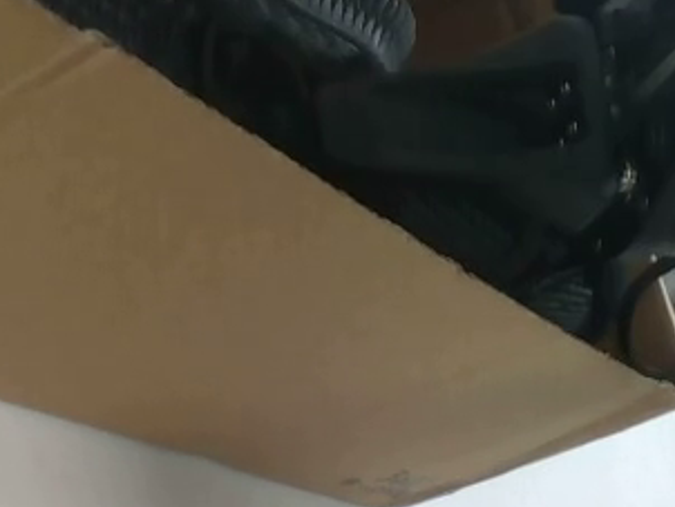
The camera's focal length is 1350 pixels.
how much behind the box at (54, 240) is pixel (7, 376)
0.059 m.
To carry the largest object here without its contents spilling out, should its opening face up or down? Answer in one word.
Up
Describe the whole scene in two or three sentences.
An open brown cardboard box fills much of the view, resting against a plain whitish background. Inside it is a jumble of dark items, some with ridged surfaces and some smooth with small shiny spots.
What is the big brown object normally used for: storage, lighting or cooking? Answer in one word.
Storage
What's the as-the-crow-flies distance from the box at (54, 240) to pixel (320, 139)?
0.098 m.
